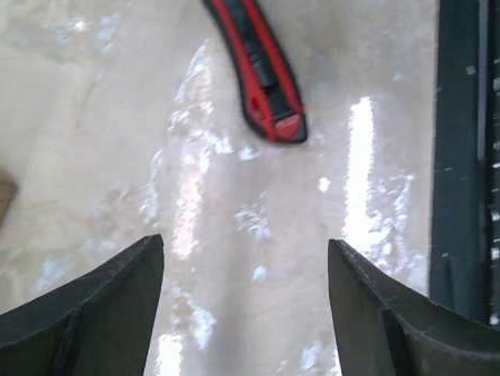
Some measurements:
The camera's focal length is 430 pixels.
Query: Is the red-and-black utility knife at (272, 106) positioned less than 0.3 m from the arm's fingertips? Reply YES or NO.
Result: YES
